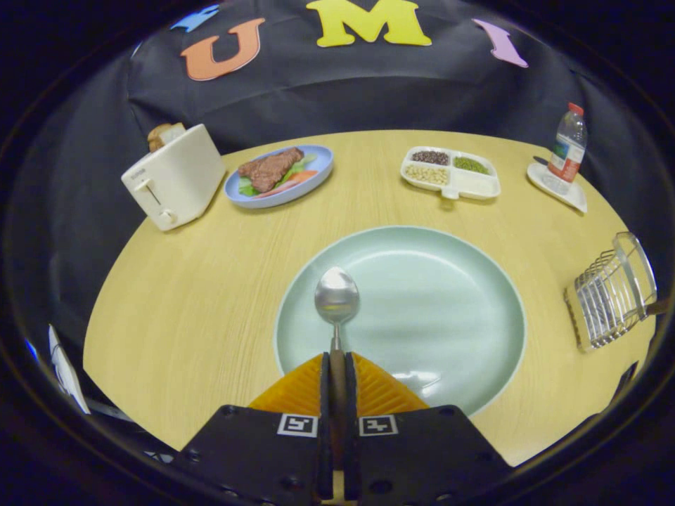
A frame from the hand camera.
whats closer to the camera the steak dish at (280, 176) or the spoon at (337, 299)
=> the spoon
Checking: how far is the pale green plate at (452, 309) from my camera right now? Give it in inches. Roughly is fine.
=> 7 inches
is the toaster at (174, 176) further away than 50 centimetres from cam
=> no
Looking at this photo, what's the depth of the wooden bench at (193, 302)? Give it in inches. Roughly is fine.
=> 9 inches
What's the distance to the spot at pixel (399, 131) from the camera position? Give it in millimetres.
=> 499 millimetres
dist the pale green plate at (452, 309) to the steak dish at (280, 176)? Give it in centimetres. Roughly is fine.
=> 34 centimetres
